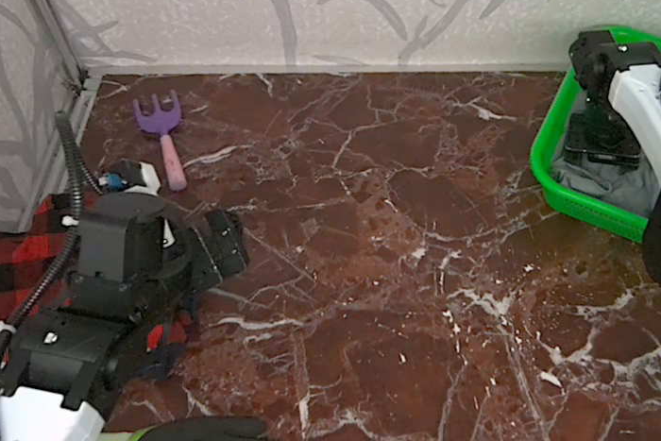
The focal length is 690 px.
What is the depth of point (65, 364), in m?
0.498
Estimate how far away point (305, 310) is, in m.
0.957
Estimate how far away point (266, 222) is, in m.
1.047
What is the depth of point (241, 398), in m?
0.881
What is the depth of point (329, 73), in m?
1.262
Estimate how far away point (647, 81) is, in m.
0.817
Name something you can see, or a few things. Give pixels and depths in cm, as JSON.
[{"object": "purple pink toy rake", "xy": [161, 119], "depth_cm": 117.0}]
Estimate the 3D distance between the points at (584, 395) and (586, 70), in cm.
41.4
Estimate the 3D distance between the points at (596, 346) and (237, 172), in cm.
59.2
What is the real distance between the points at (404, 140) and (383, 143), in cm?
3.5
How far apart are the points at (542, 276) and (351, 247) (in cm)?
27.8
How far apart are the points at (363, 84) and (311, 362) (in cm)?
51.2
